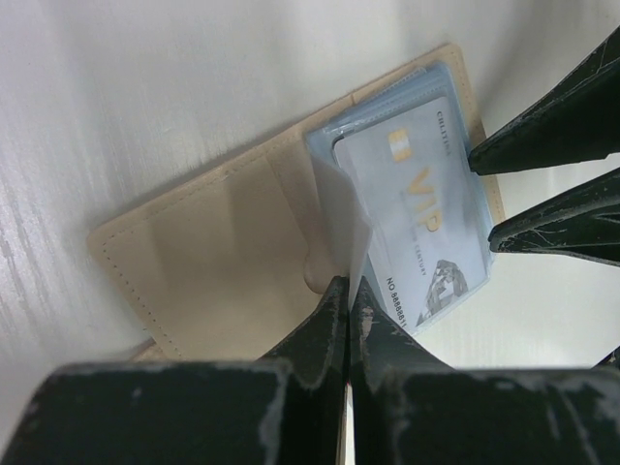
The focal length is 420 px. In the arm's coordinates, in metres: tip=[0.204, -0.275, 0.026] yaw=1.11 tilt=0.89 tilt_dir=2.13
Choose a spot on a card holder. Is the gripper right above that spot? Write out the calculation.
Card holder: at (213, 259)
Spot straight below the gripper: (324, 274)
Offset right in the picture ≈ -0.042 m
Offset up in the picture ≈ 0.012 m
Picture right, in the arm's axes = (cos(yaw), sin(yaw)) = (cos(1.11), sin(1.11)) = (0.445, 0.896)
Picture up, in the arm's axes = (-sin(yaw), cos(yaw)) = (-0.896, 0.445)
Move = offset right · picture right + offset up · picture up = -0.042 · (0.445, 0.896) + 0.012 · (-0.896, 0.445) = (-0.029, -0.032) m
Goal = tip + move = (0.204, -0.275) + (-0.029, -0.032) = (0.175, -0.307) m
Distance to move = √((-0.029)² + (-0.032)²) = 0.043 m
Lined up (within 0.02 m)? 0.043 ≥ 0.02, so no
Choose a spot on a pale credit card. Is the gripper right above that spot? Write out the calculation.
Pale credit card: at (401, 159)
Spot straight below the gripper: (324, 274)
Offset right in the picture ≈ 0.027 m
Offset up in the picture ≈ 0.045 m
Picture right, in the arm's axes = (cos(yaw), sin(yaw)) = (cos(1.11), sin(1.11)) = (0.445, 0.896)
Picture up, in the arm's axes = (-sin(yaw), cos(yaw)) = (-0.896, 0.445)
Move = offset right · picture right + offset up · picture up = 0.027 · (0.445, 0.896) + 0.045 · (-0.896, 0.445) = (-0.028, 0.044) m
Goal = tip + move = (0.204, -0.275) + (-0.028, 0.044) = (0.176, -0.231) m
Distance to move = √((-0.028)² + 0.044²) = 0.052 m
Lined up (within 0.02 m)? 0.052 ≥ 0.02, so no
